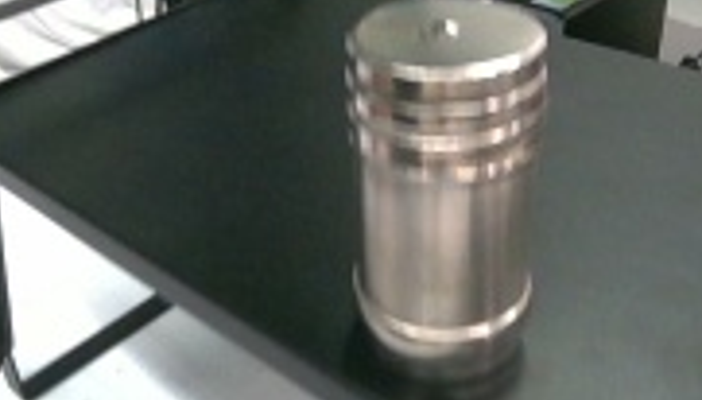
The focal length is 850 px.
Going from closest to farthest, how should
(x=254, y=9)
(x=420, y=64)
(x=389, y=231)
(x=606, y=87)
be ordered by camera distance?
(x=420, y=64)
(x=389, y=231)
(x=606, y=87)
(x=254, y=9)

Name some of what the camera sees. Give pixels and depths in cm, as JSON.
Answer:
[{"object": "cylinder", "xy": [444, 192], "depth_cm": 16.9}]

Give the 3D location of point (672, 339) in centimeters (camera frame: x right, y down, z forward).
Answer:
(7.6, 3.3, 20.9)

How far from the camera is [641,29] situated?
5.951 feet

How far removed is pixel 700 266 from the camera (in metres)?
0.232

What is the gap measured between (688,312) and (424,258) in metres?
0.079

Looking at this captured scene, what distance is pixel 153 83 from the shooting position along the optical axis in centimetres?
33.6

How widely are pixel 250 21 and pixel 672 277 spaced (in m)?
0.228

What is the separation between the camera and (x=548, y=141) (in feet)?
0.943

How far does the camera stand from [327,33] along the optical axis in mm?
370

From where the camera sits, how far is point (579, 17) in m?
1.596

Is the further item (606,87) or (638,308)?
(606,87)

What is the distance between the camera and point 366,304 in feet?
0.663

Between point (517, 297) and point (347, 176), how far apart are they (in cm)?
9.1

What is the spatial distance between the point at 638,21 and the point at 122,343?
5.208 feet

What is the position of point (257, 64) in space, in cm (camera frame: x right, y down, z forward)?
(-3.9, -5.7, 34.8)

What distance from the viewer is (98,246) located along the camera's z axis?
0.263 metres

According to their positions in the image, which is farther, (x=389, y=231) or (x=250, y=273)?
(x=250, y=273)
